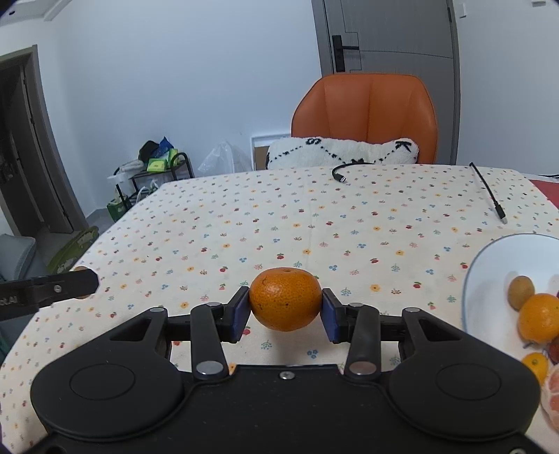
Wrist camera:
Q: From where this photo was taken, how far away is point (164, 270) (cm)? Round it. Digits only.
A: 26
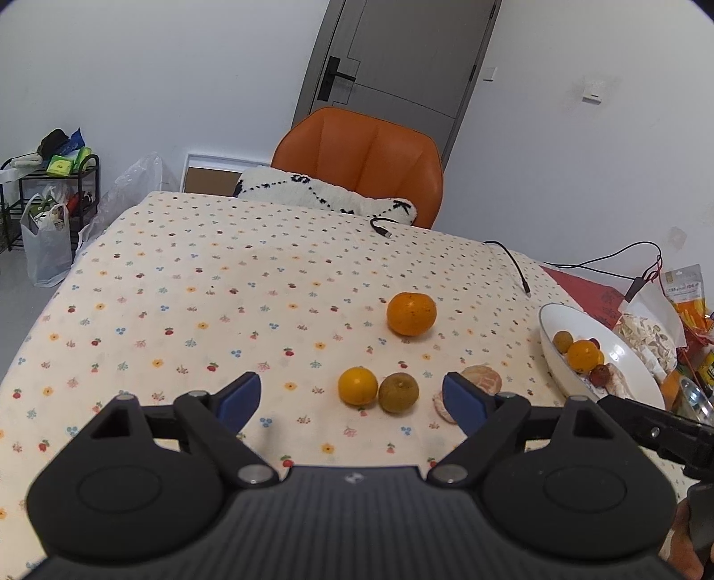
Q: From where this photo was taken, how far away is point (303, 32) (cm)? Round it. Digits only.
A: 118
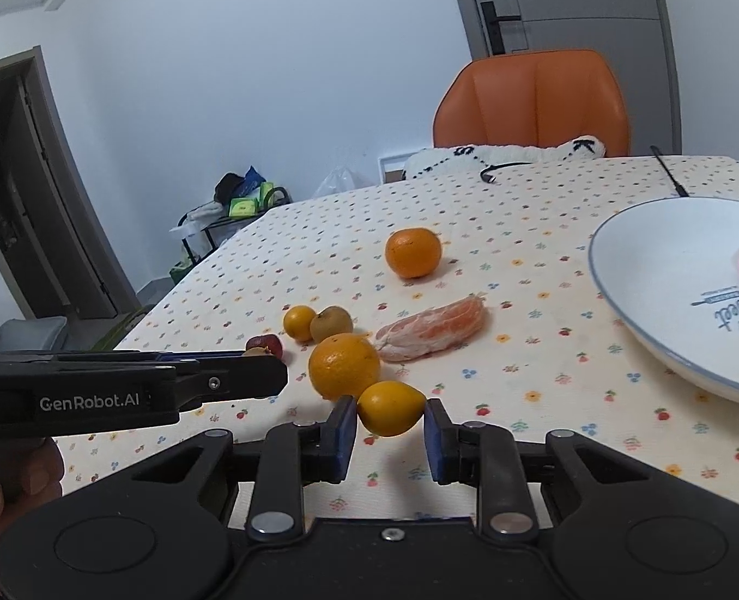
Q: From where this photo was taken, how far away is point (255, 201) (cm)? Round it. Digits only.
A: 186
